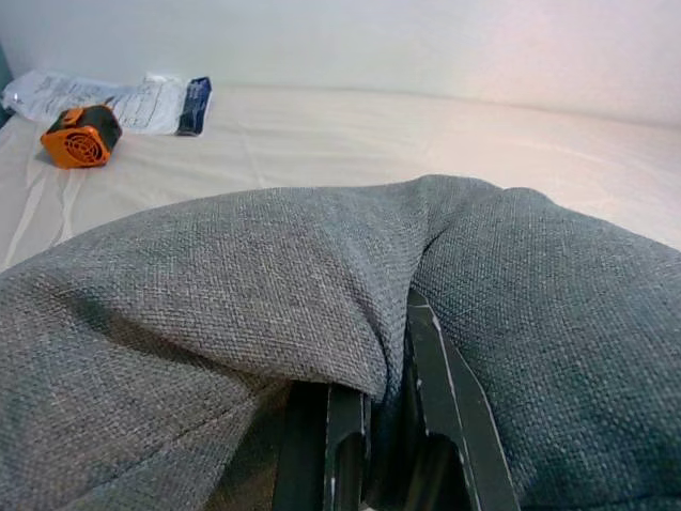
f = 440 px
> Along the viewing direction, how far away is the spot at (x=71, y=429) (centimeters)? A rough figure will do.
7
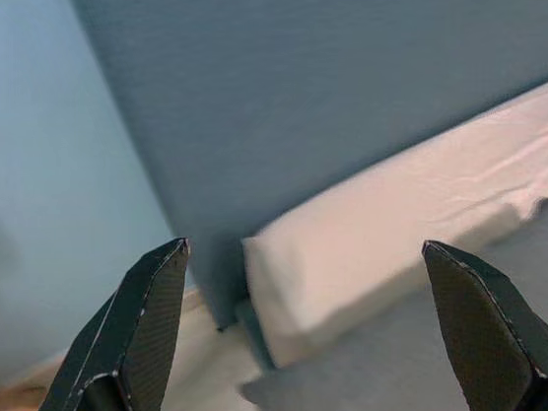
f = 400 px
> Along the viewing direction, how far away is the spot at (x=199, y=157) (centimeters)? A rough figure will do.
39
